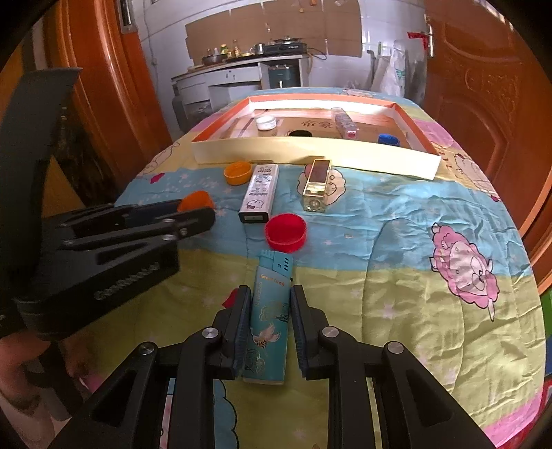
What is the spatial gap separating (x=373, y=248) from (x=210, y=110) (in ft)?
6.83

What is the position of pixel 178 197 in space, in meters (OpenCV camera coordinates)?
(-0.103, -0.043, 0.215)

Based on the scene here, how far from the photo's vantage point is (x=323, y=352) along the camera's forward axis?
72mm

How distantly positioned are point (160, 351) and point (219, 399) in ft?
0.18

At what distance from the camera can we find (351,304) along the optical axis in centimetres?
12.0

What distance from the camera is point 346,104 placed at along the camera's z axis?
0.33 m

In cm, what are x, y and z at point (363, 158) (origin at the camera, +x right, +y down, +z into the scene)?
(9.5, -8.2, 19.8)

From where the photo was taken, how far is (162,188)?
23.3 centimetres

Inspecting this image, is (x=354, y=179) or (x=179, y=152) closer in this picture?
(x=354, y=179)

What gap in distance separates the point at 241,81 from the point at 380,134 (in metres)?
1.68

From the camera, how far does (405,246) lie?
0.457ft

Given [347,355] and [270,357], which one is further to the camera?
[270,357]

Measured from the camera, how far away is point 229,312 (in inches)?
3.70

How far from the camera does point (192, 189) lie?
0.726ft

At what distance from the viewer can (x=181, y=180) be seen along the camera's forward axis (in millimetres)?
238

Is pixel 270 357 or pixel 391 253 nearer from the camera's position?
pixel 270 357

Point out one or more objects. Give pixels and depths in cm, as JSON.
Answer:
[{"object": "teal lighter", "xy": [267, 318], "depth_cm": 10.9}, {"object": "orange cap", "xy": [195, 200], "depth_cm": 16.8}]

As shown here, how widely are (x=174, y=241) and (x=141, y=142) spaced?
294mm
